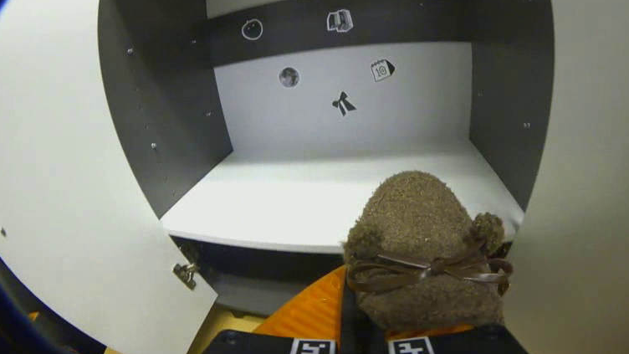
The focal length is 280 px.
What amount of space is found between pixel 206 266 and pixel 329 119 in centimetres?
39.1

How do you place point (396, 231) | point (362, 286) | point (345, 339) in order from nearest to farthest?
point (345, 339) < point (362, 286) < point (396, 231)

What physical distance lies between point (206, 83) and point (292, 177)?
0.277 metres

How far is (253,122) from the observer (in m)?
0.547

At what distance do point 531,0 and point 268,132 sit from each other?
1.707 feet

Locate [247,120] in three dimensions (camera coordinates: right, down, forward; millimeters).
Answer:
(-146, -131, 548)

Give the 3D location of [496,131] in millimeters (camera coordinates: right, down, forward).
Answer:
(258, -68, 313)

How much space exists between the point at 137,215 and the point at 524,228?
0.453 meters

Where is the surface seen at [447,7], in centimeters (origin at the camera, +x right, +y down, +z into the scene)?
(21.9, -33.2, 33.3)

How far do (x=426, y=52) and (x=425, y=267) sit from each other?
44.0 cm

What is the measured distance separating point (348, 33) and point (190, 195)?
0.418 metres

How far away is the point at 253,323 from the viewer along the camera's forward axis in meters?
0.488

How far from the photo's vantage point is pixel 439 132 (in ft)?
1.553

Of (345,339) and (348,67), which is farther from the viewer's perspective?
(348,67)

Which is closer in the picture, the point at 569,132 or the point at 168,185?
the point at 569,132

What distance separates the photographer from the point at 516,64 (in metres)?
0.211

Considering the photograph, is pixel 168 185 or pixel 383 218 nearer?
pixel 383 218

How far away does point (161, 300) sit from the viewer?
0.300 m

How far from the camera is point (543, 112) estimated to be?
6.97 inches

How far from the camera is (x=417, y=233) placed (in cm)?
12.2

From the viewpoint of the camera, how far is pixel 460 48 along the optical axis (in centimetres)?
36.9

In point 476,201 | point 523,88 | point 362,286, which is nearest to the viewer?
point 362,286

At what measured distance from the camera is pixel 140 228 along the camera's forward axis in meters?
0.295
